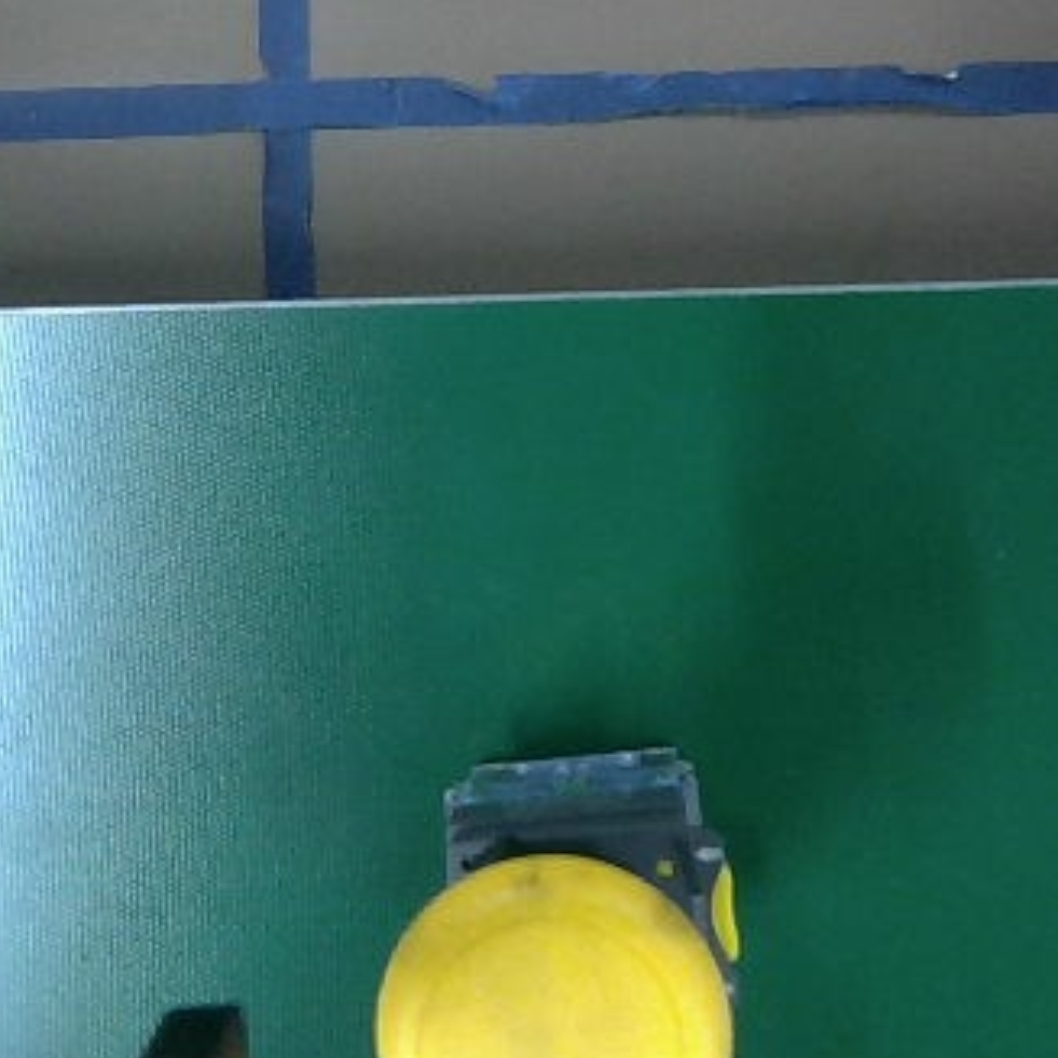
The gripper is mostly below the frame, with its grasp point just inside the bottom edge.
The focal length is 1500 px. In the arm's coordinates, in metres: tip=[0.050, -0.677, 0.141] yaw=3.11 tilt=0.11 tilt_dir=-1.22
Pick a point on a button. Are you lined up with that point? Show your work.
Button: pixel (554, 1030)
Where the gripper would land: (694, 993)
Error right in the image: about -0.016 m
Error up in the image: about -0.004 m
Image right, in the arm's axes = (cos(yaw), sin(yaw)) = (cos(3.11), sin(3.11)) = (-1.000, 0.032)
Image up, in the arm's axes = (-sin(yaw), cos(yaw)) = (-0.032, -1.000)
Move = error right * image right + error up * image up = -0.016 * (-1.000, 0.032) + (-0.004) * (-0.032, -1.000) = (0.016, 0.003) m
New position = tip + move = (0.050, -0.677) + (0.016, 0.003) = (0.066, -0.674) m
Length of the move = sqrt(0.016^2 + 0.003^2) = 0.016 m
Lined up (within 0.02 m)? 0.016 < 0.02, so yes
